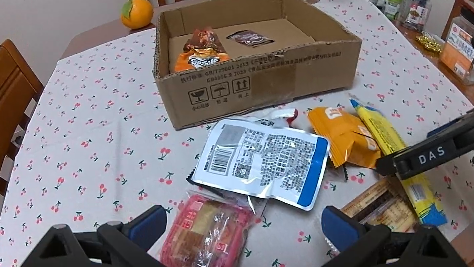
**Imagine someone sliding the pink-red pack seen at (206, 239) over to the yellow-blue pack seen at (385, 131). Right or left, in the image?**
right

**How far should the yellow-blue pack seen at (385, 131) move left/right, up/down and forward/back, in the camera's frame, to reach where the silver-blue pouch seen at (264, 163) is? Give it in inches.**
5.1 to the left, 1.2 down, 0.6 back

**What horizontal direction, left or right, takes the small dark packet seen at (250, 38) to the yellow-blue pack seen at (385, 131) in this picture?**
right

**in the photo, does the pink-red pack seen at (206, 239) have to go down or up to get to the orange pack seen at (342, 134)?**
up

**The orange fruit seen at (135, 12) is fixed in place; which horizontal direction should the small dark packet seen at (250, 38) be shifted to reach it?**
left

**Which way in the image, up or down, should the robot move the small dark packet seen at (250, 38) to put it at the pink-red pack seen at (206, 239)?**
down

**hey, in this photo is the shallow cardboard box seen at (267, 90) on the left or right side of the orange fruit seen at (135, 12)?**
right

